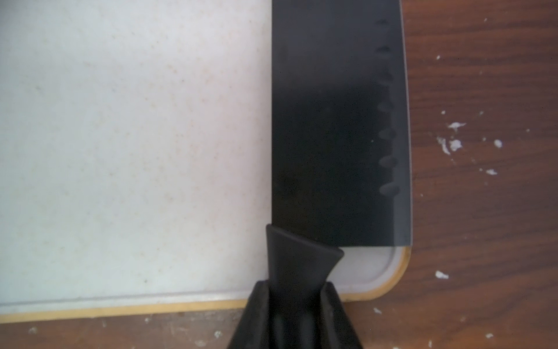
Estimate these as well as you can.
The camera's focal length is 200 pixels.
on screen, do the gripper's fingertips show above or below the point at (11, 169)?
below
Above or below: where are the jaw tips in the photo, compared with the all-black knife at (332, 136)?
below
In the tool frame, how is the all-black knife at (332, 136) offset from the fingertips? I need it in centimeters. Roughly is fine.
right by 2 cm / up by 6 cm / forward by 3 cm
